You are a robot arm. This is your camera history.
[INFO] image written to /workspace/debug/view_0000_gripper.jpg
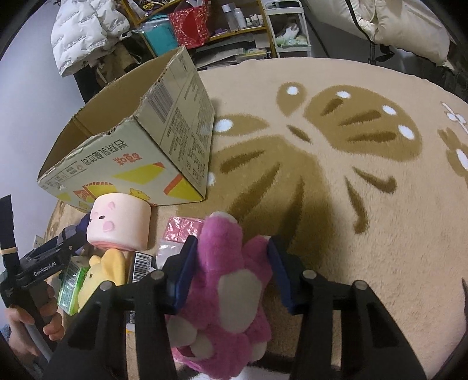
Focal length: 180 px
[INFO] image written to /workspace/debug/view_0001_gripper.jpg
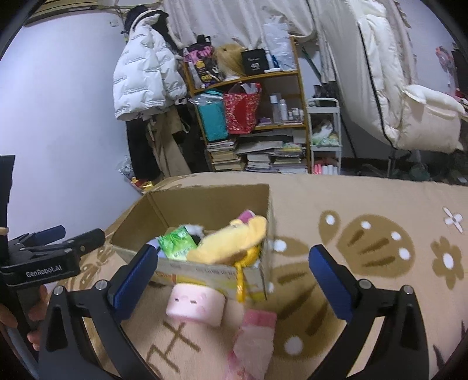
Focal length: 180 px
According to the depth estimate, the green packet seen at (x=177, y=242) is 27.4 cm from the camera.
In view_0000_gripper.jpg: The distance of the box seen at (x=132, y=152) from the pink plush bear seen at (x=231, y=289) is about 11.1 cm.
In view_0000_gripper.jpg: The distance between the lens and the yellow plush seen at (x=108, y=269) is 13.1 cm.
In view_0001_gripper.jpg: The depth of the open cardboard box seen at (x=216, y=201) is 31.9 cm.
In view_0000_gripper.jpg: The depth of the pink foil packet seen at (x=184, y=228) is 14.1 cm.
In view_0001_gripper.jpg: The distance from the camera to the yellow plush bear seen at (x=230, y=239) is 21.2 cm.
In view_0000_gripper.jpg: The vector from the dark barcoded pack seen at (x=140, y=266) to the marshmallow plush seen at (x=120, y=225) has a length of 4.5 cm.
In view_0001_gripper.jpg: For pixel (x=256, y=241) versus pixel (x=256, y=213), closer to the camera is pixel (x=256, y=241).
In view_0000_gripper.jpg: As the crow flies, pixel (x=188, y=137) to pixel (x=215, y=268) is 11.3 cm.
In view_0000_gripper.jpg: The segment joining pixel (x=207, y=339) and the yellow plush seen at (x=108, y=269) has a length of 11.8 cm.
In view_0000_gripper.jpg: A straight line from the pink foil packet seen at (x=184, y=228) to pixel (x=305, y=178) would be 11.6 cm long.
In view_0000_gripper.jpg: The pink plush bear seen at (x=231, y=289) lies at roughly 9.6 cm from the camera.
